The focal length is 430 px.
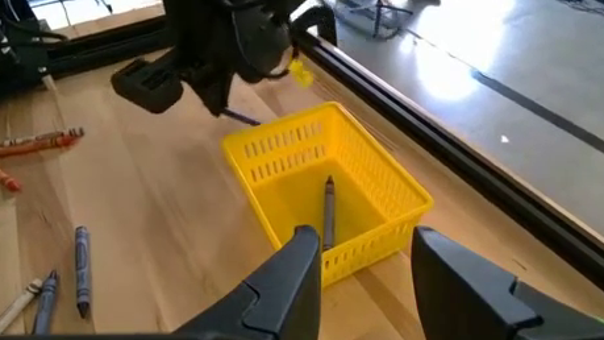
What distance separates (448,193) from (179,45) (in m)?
0.271

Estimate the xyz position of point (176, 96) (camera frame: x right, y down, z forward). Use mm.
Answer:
(-106, -62, 372)

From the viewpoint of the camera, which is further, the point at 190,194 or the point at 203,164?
the point at 203,164

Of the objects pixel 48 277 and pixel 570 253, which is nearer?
pixel 570 253

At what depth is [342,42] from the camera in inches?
98.14

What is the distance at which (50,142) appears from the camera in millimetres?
477

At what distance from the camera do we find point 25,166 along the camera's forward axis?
1.502 feet

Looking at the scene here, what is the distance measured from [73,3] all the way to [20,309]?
333.4 centimetres

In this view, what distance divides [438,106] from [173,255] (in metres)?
1.787

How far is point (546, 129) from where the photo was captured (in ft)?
5.700

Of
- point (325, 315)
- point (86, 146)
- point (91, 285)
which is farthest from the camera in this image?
point (86, 146)

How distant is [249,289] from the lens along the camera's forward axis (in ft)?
0.233

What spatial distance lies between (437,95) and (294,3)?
1.823 metres

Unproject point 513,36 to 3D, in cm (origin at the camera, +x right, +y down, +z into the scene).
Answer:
(121.7, -76.7, 235.8)

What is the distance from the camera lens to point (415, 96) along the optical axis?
201.1cm

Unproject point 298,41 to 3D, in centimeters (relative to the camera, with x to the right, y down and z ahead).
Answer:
(-0.4, -17.9, 59.8)

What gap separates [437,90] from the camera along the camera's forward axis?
2032mm

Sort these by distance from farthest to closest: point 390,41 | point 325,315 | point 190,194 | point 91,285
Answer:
1. point 390,41
2. point 190,194
3. point 91,285
4. point 325,315

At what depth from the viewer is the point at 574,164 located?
1.578m

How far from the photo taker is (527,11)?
2580 mm

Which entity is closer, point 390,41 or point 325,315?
point 325,315

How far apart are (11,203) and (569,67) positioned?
239.9 centimetres
